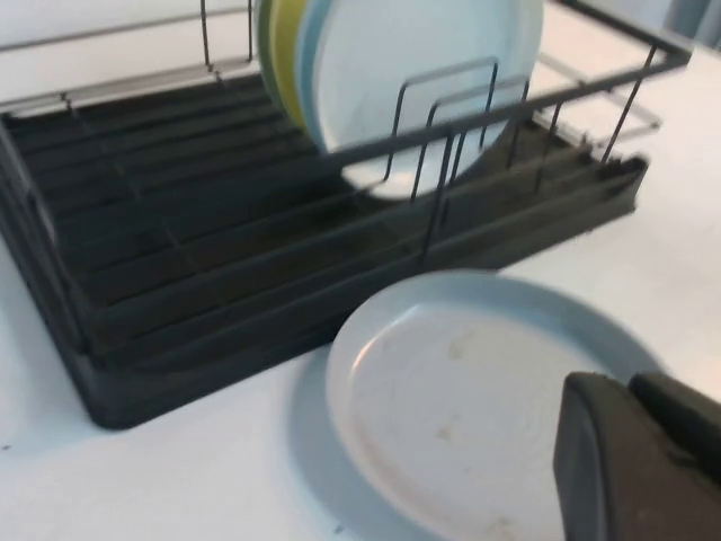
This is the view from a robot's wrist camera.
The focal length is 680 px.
Is the plate at [451, 384] out past 77 cm from the camera? (yes/no) No.
Which sits further from the lens, the spot at pixel [480, 362] or the spot at pixel [701, 99]? Answer in a sentence. The spot at pixel [701, 99] sits farther back.
Can you estimate how far the rack at [170, 260] is from the plate at [451, 384] in centimetres? Tell me briefly. About 18.9 cm apart.
camera to the spot at pixel [242, 415] distance pls
Use centimetres. Tell me briefly. 35.9 cm from the camera.
